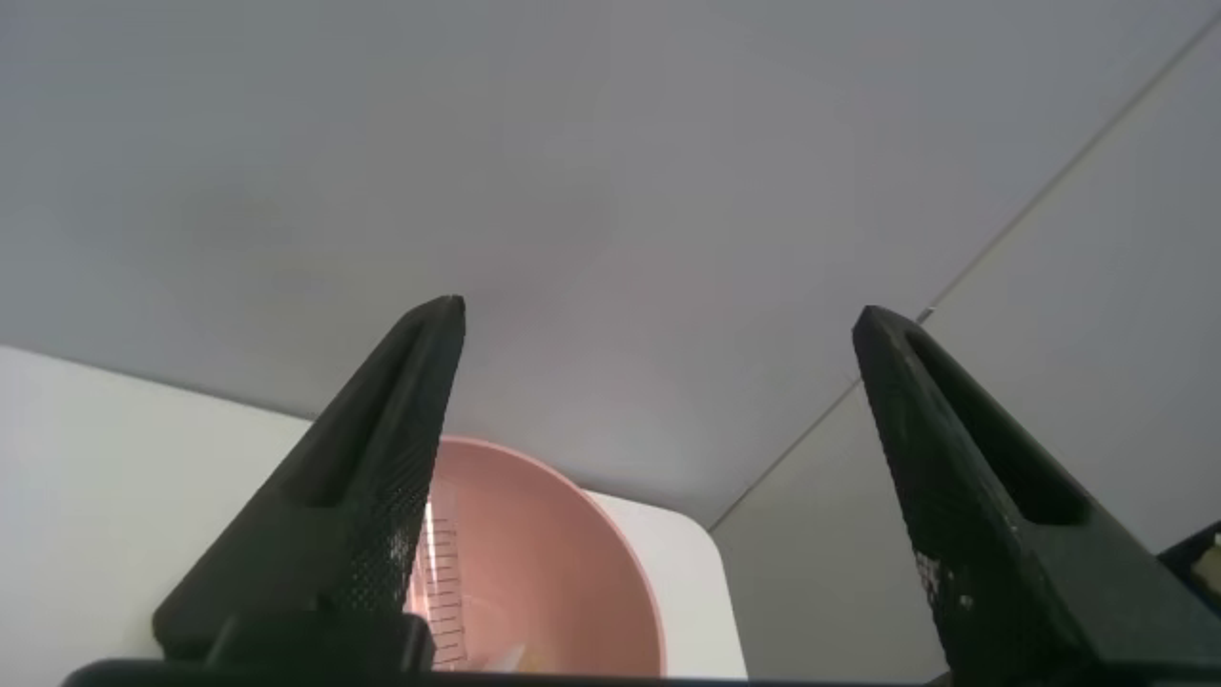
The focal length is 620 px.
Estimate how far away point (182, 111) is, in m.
0.218
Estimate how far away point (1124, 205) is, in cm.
27.9
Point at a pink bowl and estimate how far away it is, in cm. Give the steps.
Location: (558, 594)
Edges: (461, 574), (626, 542)
Span in the image = √((626 - 461)² + (574 - 542)²) = 168 px
Actual span ≈ 7.3 cm
Depth = focal length × actual span / span in the image = 620 × 7.3 / 168 = 26.9 cm
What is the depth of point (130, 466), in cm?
26.2
